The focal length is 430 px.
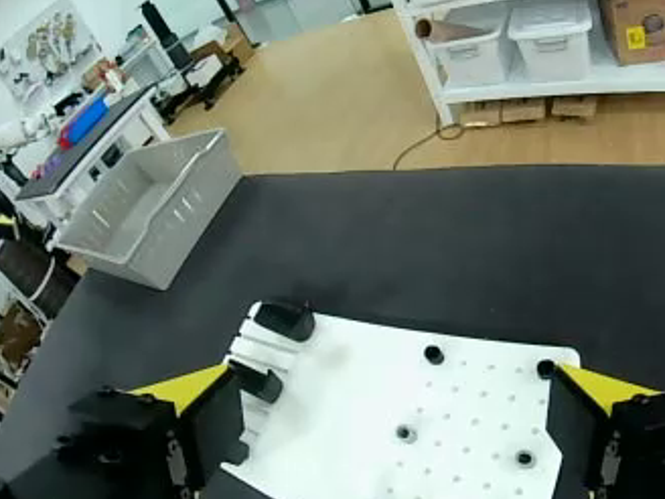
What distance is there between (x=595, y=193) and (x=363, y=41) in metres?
2.975

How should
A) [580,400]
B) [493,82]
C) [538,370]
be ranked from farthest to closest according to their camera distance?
[493,82], [538,370], [580,400]

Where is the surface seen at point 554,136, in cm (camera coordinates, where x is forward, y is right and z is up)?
(141.4, 82.2, 42.2)

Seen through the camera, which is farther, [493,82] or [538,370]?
[493,82]

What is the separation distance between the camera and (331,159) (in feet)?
6.631

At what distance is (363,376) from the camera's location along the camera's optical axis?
0.311 meters

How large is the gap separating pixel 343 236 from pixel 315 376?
15.4 centimetres

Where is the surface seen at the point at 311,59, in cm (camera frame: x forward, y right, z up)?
(313.7, -20.7, 147.2)

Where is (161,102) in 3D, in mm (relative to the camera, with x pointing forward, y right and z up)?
(3803, -1727, 1384)

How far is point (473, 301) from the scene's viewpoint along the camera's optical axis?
311 mm

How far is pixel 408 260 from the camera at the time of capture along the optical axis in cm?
36.9

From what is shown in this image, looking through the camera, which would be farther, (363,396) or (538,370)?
(363,396)

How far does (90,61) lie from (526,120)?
14.669 feet

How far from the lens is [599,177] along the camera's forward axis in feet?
1.038

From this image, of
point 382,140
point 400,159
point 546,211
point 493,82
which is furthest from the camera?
point 382,140

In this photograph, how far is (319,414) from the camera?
1.010 feet

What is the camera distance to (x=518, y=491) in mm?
205

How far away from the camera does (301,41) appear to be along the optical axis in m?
3.602

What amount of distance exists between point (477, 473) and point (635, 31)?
157.3 centimetres

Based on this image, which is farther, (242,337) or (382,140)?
(382,140)

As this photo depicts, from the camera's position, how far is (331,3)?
3511 mm

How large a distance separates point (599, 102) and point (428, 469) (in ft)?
5.513

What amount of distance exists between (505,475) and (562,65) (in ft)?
4.917
